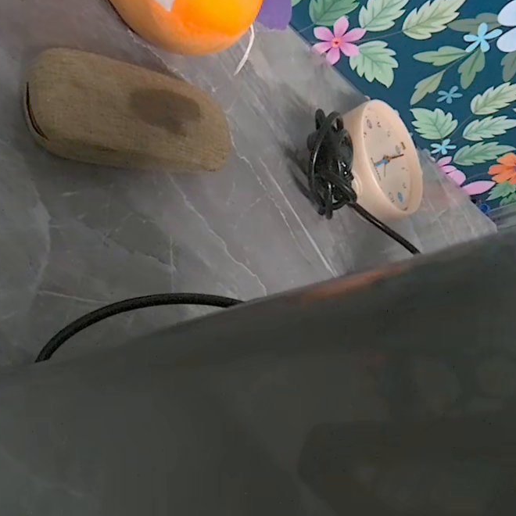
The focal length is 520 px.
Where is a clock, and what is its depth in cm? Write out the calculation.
Pixel: (385, 153)
Opposite edges: (374, 100), (394, 219)
Size in the image = √((394 − 374)² + (219 − 100)²) = 121 px
Actual size ≈ 13.1 cm
Distance = focal length × actual size / size in the image = 520 × 13.1 / 121 = 56.3 cm
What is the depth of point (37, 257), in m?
0.310
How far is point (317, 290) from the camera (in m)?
0.108
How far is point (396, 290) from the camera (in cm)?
9.1
